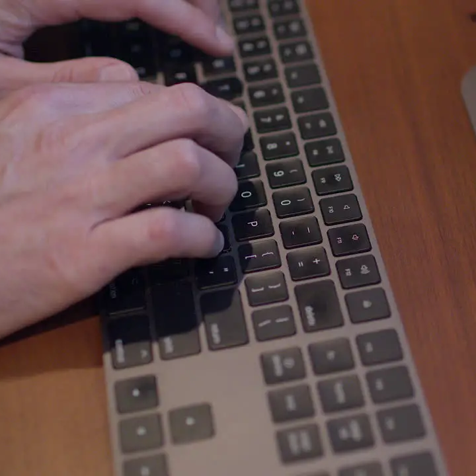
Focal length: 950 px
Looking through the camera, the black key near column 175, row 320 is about 37 centimetres away.
